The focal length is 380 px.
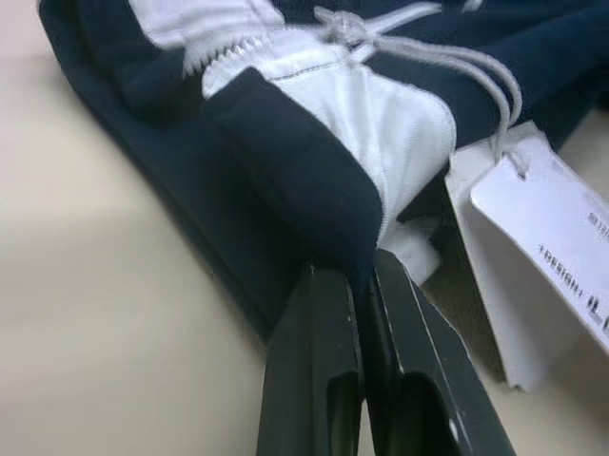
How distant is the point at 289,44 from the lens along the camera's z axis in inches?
5.07

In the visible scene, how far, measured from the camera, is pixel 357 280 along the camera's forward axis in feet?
0.24

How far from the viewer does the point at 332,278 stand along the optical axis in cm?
7.1

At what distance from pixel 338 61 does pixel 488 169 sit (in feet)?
0.19

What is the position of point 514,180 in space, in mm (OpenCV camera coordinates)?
(65, -15, 115)

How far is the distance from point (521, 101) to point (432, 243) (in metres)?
0.06

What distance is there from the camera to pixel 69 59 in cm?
16.4

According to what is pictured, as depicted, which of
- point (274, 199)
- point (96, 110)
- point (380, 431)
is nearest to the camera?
point (380, 431)

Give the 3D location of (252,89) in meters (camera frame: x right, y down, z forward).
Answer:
(-0.014, -0.038, 0.102)

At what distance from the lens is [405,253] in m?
0.11

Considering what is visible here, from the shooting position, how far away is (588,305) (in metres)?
0.09

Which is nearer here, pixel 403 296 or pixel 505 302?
pixel 403 296

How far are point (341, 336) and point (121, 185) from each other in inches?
4.28

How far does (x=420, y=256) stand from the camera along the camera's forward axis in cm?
11.3

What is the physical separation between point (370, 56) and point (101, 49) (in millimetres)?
111

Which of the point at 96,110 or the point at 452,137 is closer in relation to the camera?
the point at 452,137

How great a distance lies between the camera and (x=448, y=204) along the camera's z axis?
0.358ft

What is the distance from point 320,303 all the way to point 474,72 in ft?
0.31

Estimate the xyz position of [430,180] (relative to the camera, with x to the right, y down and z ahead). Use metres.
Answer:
(0.036, -0.014, 0.106)

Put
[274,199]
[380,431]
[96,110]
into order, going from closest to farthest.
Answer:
[380,431]
[274,199]
[96,110]

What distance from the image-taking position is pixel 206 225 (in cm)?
11.3

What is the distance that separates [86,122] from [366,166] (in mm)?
124

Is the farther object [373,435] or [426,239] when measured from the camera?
[426,239]
